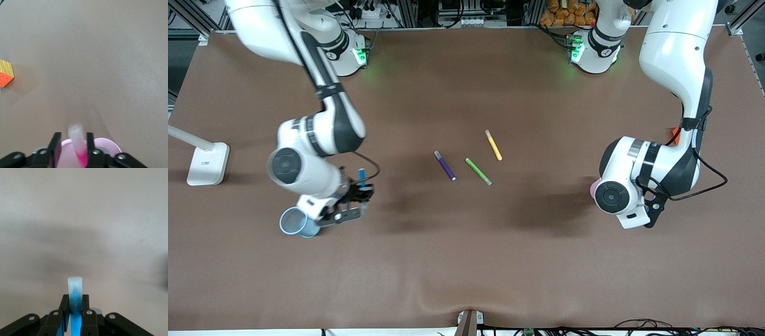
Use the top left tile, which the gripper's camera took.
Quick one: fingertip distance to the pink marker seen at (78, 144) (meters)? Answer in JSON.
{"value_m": 0.023}
